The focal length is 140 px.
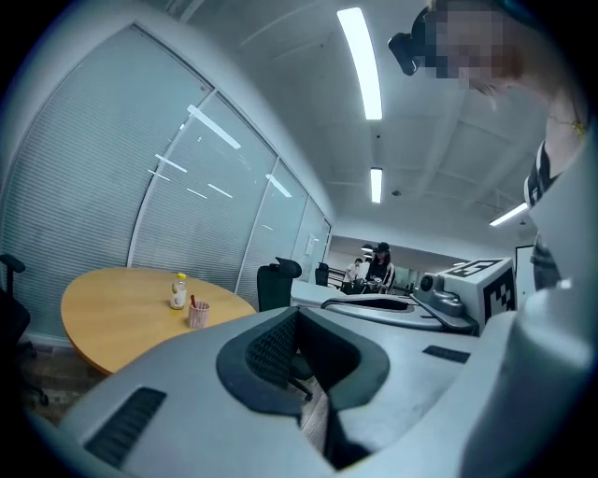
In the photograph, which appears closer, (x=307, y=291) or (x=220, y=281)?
(x=220, y=281)

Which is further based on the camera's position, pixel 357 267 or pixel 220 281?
pixel 357 267

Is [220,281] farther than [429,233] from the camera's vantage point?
No

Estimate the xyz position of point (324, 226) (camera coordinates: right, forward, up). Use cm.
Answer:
(69.2, 379.8, 34.9)

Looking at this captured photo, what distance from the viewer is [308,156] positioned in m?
2.48

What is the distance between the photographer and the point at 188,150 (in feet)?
2.87

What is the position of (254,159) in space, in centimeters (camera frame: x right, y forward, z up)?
(-52.5, 149.1, 94.4)

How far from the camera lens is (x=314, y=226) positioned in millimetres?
3231

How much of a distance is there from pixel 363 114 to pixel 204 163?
8.223ft

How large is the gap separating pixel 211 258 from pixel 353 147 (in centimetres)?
316.0

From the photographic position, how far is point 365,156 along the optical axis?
2622 millimetres

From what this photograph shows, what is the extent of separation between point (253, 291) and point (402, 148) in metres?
3.75

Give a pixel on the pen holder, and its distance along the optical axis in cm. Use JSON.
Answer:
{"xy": [197, 314], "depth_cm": 46.2}

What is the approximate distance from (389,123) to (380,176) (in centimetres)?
102.0

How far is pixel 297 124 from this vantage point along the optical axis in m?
2.00

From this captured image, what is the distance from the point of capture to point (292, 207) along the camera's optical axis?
2349 mm

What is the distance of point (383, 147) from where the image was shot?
2.37 metres

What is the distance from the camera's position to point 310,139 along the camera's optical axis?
2403 mm
